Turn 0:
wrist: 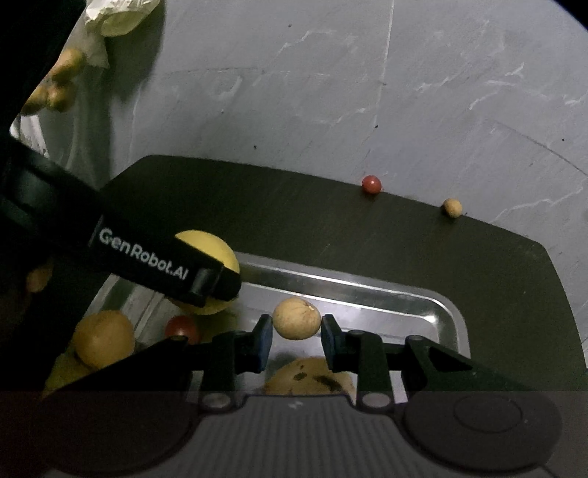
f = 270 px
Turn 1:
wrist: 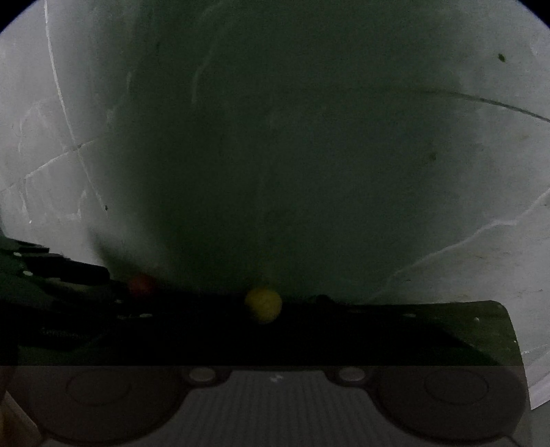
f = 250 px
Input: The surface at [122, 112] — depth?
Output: Around 12 cm
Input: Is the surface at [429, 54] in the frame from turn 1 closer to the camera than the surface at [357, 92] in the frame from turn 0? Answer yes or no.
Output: Yes
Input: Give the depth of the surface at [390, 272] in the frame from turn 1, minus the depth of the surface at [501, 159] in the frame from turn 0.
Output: -10 cm
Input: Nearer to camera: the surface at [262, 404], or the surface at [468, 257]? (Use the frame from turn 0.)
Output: The surface at [262, 404]
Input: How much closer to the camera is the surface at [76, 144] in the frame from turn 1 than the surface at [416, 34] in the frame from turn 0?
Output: 6 cm
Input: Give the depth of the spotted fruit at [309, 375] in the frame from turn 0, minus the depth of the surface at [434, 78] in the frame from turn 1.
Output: 5 cm
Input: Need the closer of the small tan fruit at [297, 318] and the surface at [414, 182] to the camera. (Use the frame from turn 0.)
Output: The small tan fruit at [297, 318]
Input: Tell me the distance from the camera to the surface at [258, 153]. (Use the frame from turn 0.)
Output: Around 37 cm
